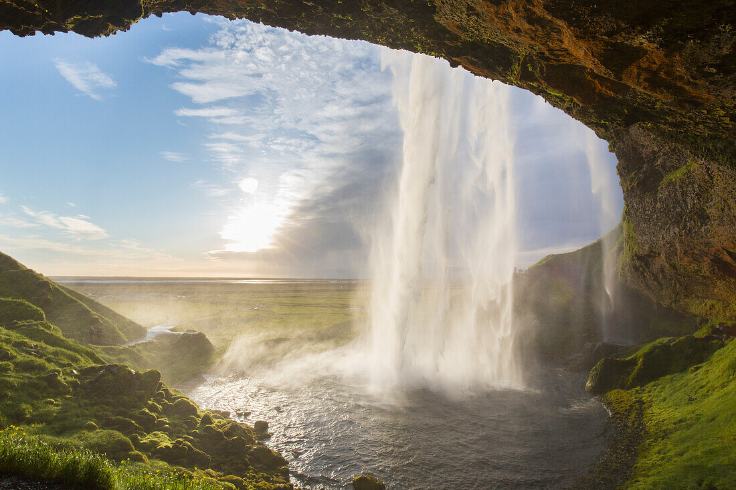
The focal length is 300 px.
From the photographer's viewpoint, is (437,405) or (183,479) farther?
(437,405)

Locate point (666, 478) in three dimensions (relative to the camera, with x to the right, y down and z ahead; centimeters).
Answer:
(1153, 906, 1171)

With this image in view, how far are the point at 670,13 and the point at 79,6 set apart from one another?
52.5ft

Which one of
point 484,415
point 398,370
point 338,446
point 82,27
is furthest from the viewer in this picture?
point 398,370

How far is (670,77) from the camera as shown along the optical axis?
27.3ft

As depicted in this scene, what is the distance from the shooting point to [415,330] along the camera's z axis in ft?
111

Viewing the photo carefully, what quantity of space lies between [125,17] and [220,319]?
5547 centimetres

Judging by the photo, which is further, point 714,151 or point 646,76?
point 714,151

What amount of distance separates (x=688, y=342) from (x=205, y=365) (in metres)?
39.2

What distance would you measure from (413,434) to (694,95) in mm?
18825

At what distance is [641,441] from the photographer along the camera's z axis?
1580cm

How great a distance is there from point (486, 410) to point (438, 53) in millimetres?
21357

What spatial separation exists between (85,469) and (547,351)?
37.9 meters

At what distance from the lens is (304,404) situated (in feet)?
70.8

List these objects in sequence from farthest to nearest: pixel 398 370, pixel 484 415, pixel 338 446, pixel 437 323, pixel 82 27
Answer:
1. pixel 437 323
2. pixel 398 370
3. pixel 484 415
4. pixel 338 446
5. pixel 82 27

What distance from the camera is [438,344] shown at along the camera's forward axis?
3209 cm

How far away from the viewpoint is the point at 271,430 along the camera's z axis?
59.8ft

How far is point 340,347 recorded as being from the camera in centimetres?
3734

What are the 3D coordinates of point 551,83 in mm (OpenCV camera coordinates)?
(6687, -5895, 11023)

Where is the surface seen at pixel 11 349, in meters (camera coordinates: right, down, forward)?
(-17.35, 5.11, 14.72)

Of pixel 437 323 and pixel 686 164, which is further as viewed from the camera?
pixel 437 323

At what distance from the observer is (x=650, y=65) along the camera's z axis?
26.8 ft

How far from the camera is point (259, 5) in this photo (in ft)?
35.5
